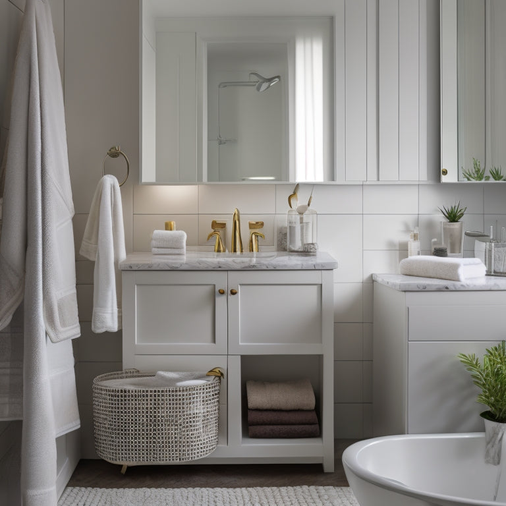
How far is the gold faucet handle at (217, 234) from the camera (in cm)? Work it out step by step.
Edge pixels: (216, 220), (216, 252)
True size ≈ 14.6 cm
Size in the image = 252 − 220 = 32 px
Focal length ≈ 520 px
Distance = focal length × true size / size in the image = 520 × 14.6 / 32 = 237.2 cm
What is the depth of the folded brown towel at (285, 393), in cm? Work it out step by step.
Edge pixels: (246, 394), (314, 395)
True size ≈ 28.0 cm
Size in the image = √((314 − 246)² + (395 − 394)²) = 68 px
Distance = focal length × true size / size in the image = 520 × 28.0 / 68 = 214.1 cm
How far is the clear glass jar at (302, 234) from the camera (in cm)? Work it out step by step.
Edge pixels: (307, 208), (306, 253)
True size ≈ 20.0 cm
Size in the image = √((307 − 306)² + (253 − 208)²) = 45 px
Distance = focal length × true size / size in the image = 520 × 20.0 / 45 = 231.1 cm
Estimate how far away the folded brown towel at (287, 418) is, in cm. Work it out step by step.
Edge pixels: (247, 417), (317, 417)
True size ≈ 28.1 cm
Size in the image = 317 − 247 = 70 px
Distance = focal length × true size / size in the image = 520 × 28.1 / 70 = 208.7 cm
